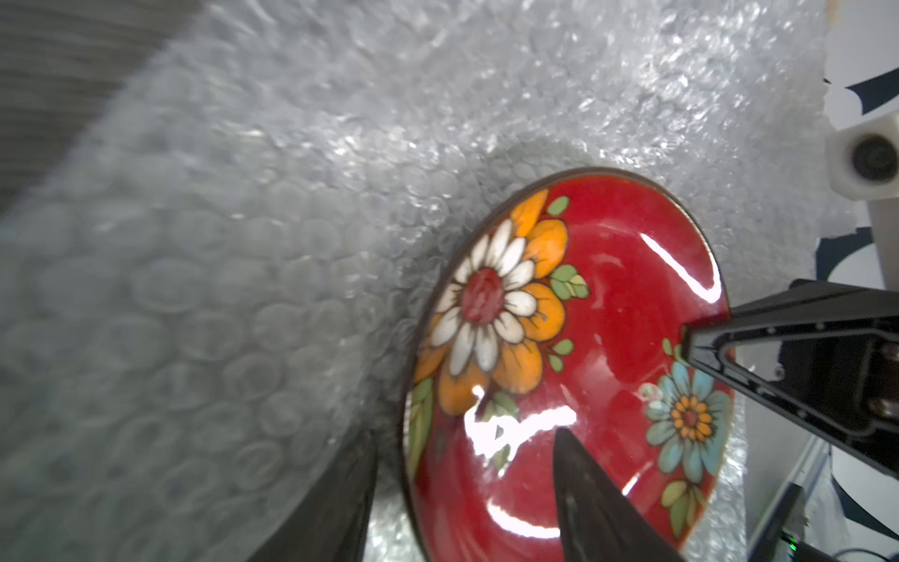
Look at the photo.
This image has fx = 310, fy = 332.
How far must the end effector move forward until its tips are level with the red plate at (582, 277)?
5.4 cm
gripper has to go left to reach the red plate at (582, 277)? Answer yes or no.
no
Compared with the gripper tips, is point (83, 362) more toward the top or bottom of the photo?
top
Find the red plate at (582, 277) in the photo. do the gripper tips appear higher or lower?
lower
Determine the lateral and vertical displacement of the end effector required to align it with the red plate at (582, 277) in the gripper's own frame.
5.4 cm right / 2.7 cm up
